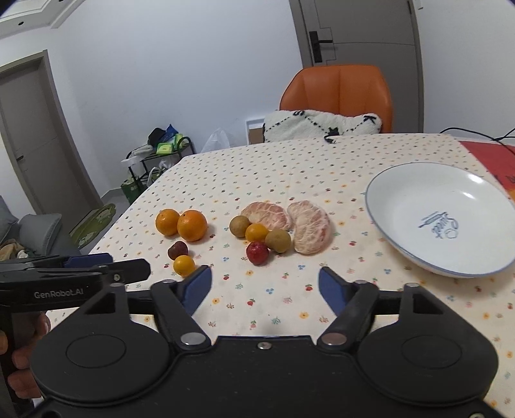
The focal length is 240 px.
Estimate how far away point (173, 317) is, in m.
0.066
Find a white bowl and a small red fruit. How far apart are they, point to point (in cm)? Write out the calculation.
White bowl: pixel (446, 218), depth ≈ 23.1 cm
Small red fruit: pixel (258, 251), depth ≈ 24.7 cm
Offset across the image ≈ 23.0 cm
Depth offset = 24.7 − 23.1 = 1.6 cm
Total distance = √(offset across the image² + depth offset²) = √(23.0² + 1.6²) = 23.1 cm
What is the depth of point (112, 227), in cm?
38.7
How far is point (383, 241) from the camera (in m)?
0.239
